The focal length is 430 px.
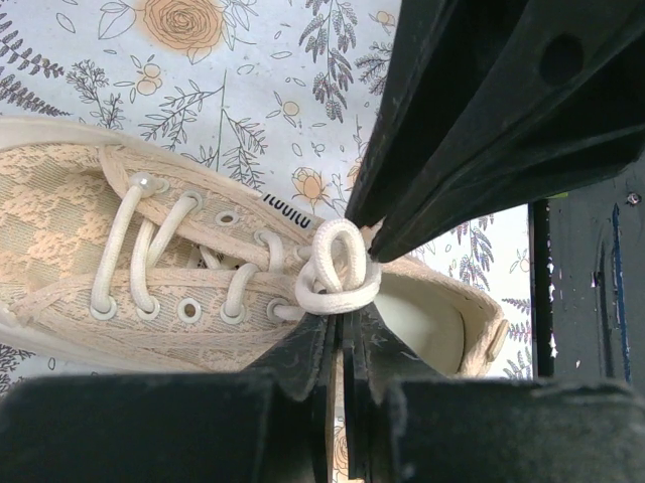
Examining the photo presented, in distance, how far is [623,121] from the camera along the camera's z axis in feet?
0.302

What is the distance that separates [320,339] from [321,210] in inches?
6.11

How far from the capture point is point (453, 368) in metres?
0.193

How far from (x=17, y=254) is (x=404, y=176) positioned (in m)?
0.144

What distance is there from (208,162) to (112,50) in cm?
7.7

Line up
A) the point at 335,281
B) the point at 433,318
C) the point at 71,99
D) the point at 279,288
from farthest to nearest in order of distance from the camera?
the point at 71,99
the point at 433,318
the point at 279,288
the point at 335,281

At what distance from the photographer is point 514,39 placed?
76 mm

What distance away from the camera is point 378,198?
0.442 feet

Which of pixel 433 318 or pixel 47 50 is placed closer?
pixel 433 318

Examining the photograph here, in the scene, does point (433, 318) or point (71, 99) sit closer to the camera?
point (433, 318)

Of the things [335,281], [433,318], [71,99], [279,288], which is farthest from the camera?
[71,99]

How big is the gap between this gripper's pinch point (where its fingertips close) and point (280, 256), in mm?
30

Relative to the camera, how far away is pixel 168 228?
0.531 feet

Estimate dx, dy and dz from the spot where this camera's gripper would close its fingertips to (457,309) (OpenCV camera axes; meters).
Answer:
(0.050, 0.009, 0.036)

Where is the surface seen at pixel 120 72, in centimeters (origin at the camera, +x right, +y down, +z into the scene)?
(-10.5, -8.8, 23.4)

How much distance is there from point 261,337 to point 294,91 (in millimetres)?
163

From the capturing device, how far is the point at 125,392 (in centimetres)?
3.3

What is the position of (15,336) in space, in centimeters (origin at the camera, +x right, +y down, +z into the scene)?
(-10.8, 3.4, 15.9)

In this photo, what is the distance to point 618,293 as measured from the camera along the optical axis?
28.9cm

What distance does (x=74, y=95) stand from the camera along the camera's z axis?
22.5cm

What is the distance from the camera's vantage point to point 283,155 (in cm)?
24.8

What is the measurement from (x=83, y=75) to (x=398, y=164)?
187 mm

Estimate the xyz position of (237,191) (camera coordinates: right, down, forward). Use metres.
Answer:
(-0.035, -0.020, 0.181)

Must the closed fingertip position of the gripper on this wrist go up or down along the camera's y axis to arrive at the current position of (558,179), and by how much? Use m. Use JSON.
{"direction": "up", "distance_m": 0.038}

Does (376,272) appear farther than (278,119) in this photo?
No

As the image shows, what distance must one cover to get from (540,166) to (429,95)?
0.037 meters

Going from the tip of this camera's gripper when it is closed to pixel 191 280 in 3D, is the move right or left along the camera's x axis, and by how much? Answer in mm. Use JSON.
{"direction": "left", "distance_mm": 54}
